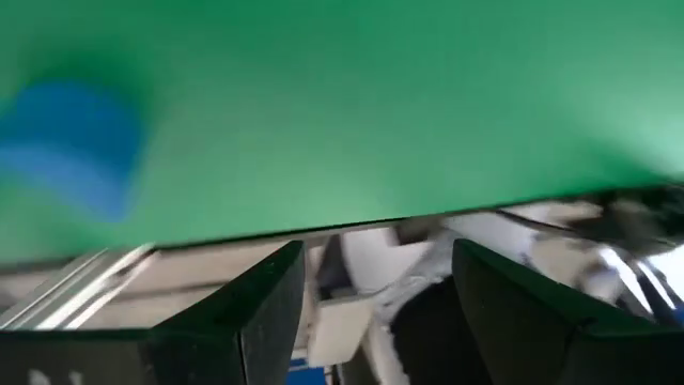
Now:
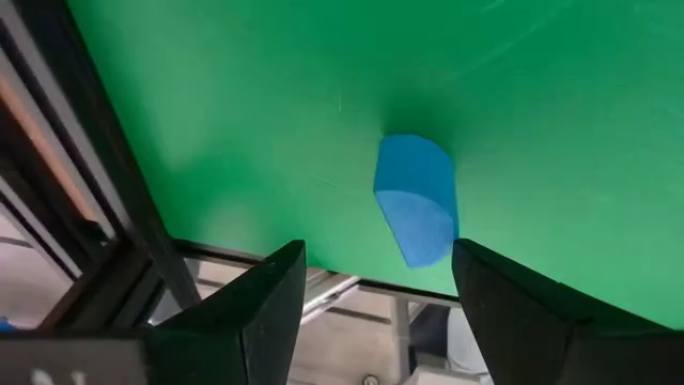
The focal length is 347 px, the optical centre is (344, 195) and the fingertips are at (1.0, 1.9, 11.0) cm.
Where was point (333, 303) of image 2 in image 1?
[127, 281]
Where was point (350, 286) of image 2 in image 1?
[141, 256]
